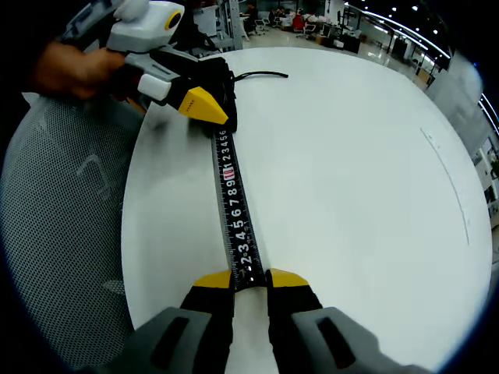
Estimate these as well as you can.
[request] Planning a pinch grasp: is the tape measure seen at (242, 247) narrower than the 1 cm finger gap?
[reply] No.
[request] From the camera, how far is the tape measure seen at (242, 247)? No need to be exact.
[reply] Roughly 12 cm.
